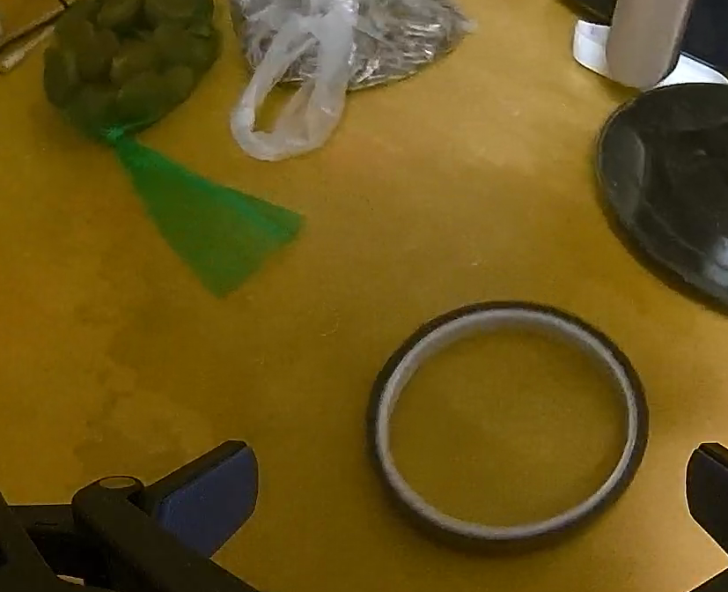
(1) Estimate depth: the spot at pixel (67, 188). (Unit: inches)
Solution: 12.1 inches
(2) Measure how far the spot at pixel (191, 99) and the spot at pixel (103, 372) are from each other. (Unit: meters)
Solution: 0.169 meters
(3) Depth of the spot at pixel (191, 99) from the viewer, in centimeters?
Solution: 34.1 centimeters
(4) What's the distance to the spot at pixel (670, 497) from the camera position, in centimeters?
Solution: 18.2 centimeters
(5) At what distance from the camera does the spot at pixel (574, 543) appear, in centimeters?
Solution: 17.8 centimeters
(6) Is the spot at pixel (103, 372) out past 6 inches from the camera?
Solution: Yes
